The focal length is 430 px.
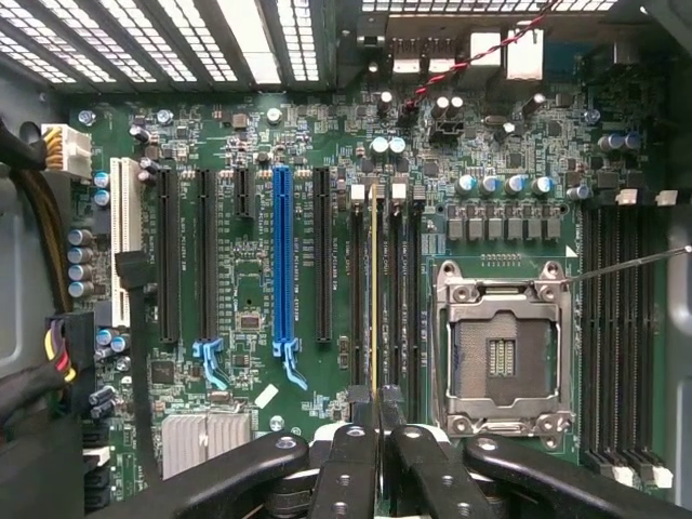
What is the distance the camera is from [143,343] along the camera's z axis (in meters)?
0.220

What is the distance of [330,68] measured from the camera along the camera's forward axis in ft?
0.663

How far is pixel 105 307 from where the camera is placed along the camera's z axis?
22.5 cm

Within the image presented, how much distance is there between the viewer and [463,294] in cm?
22.4

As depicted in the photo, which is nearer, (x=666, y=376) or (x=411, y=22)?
(x=411, y=22)

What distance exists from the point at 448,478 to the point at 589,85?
22.9cm

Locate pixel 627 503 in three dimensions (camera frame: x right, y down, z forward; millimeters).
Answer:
(53, 45, 79)

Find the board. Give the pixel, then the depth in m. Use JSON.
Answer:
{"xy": [260, 356], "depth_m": 0.229}

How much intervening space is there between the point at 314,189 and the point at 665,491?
0.250 metres

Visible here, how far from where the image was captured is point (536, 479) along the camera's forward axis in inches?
3.49

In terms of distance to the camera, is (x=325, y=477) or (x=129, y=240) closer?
(x=325, y=477)

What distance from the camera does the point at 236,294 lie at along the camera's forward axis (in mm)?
228

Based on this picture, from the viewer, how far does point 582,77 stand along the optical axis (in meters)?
0.226

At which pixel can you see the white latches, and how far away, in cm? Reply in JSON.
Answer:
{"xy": [398, 193], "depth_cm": 20.8}

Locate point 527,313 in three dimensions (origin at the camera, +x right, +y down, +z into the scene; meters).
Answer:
(0.096, 0.025, 0.223)

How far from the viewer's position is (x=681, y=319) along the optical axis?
224 mm

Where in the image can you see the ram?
[374,292]

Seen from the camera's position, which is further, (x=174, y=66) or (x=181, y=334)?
(x=181, y=334)

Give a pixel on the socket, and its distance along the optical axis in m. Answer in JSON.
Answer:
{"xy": [502, 351], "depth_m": 0.227}

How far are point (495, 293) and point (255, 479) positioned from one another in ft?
0.562

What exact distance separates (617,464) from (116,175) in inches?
11.62
